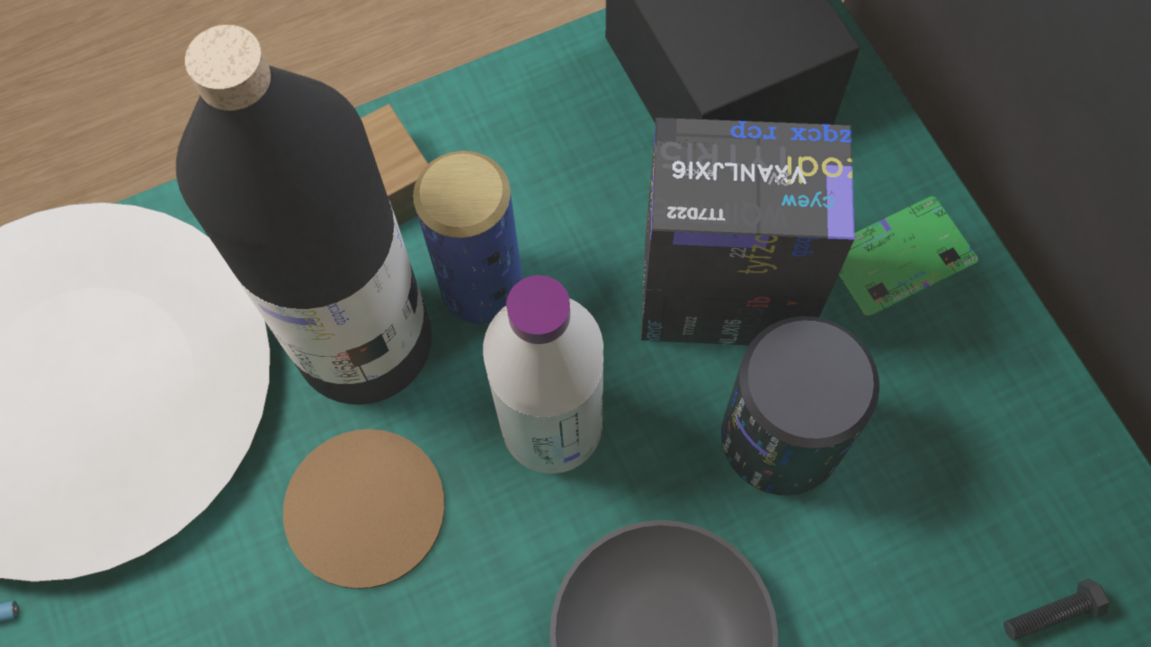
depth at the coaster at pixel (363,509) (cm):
72.5
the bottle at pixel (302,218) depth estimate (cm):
53.5
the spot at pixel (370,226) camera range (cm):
58.1
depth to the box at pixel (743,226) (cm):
62.0
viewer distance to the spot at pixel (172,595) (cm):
71.2
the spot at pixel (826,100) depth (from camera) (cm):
78.3
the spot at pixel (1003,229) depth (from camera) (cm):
93.5
